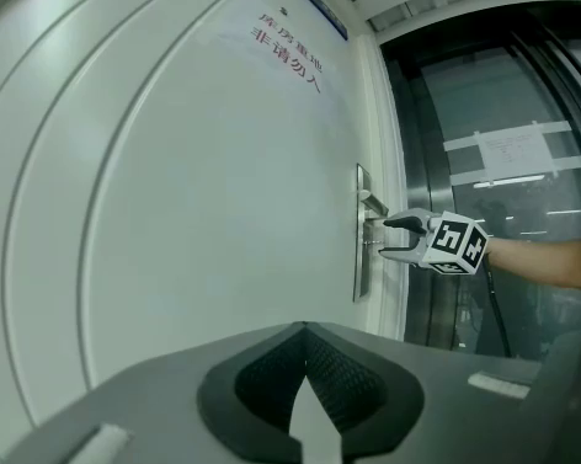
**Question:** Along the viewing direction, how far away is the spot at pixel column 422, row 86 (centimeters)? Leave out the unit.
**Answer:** 77.8

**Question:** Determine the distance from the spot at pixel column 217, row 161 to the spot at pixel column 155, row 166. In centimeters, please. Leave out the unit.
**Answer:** 6.8

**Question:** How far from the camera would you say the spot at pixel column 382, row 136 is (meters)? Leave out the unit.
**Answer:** 0.513

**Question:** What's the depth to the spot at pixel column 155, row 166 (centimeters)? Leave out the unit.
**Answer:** 16.0

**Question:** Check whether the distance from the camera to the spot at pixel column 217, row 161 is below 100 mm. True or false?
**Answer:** false

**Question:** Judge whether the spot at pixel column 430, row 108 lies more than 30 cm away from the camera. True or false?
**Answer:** true

